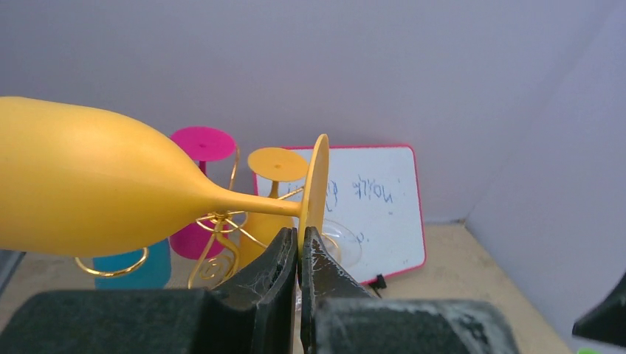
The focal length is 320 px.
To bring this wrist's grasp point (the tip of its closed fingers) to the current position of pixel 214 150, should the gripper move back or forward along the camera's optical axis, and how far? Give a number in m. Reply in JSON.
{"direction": "forward", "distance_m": 0.223}

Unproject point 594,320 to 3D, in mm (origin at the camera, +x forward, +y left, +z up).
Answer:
(266, -235, -119)

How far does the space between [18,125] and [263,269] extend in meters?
0.131

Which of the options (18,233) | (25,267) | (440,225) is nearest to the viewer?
(18,233)

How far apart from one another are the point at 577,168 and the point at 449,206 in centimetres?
33.9

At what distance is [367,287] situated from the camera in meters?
0.706

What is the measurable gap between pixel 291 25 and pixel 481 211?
828mm

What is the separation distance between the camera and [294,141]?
0.699 meters

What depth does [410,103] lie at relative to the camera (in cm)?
72.1

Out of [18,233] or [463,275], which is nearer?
[18,233]

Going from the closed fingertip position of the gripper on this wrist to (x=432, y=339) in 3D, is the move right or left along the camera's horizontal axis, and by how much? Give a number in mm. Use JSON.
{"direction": "right", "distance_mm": 19}

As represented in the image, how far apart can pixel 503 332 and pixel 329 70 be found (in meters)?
0.632

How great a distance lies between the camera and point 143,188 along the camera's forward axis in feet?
0.455

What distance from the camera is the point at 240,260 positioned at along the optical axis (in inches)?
15.33

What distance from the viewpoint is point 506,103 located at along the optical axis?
0.802m

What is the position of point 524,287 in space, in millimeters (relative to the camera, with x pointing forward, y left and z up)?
(864, -569, -297)

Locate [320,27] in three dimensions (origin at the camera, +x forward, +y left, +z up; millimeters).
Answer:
(566, -4, 273)

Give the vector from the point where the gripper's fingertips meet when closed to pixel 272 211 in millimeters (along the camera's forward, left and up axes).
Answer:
(3, 14, 10)

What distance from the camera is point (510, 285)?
853 mm

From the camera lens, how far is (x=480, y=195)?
3.317 feet

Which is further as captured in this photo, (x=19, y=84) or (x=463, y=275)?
(x=463, y=275)

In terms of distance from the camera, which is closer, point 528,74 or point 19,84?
point 19,84

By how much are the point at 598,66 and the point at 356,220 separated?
2.244ft

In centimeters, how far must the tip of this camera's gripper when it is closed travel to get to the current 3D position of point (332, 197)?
50.9

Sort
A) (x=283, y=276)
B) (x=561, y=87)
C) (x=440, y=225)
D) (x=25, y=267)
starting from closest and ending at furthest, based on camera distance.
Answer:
(x=283, y=276) < (x=25, y=267) < (x=561, y=87) < (x=440, y=225)

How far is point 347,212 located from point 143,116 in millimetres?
435

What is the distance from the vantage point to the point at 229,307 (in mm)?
42
